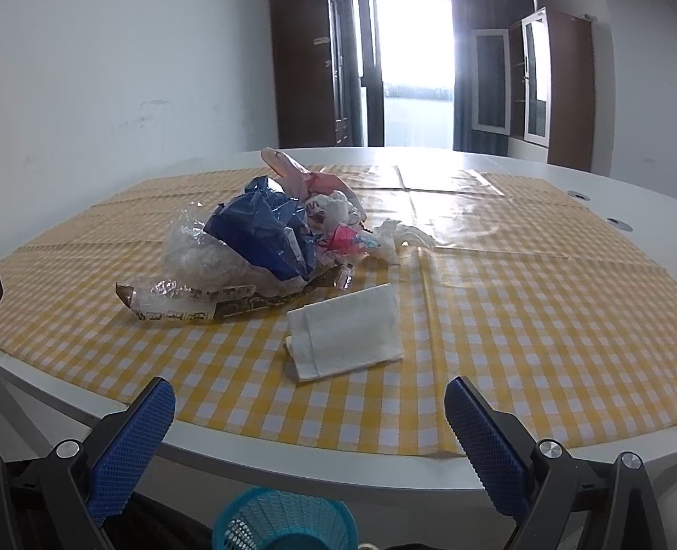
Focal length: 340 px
Is the gap between the camera and pixel <362, 369> smaller than 10 cm? True or false?
false

Please tell me the depth of pixel <468, 130> as seen from the camera. Tell me briefly.
In this image, the depth of pixel <468, 130> is roughly 303.1 cm.

is pixel <131, 452> behind pixel <194, 341> depth-wise
True or false?
false

What's farther from the viewpoint: pixel <522, 81> or pixel <265, 389>? Tell me briefly.
Ranking pixel <522, 81> and pixel <265, 389> by depth, the farther comes out as pixel <522, 81>.

What's the camera's distance to pixel <343, 32>? Tell me briefly.
The range from the camera to pixel <343, 32> is 257.7 cm.

